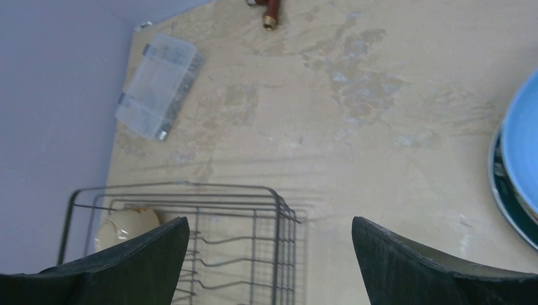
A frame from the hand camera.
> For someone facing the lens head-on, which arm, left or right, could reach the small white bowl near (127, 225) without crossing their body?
right
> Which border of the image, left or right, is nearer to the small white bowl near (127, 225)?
left
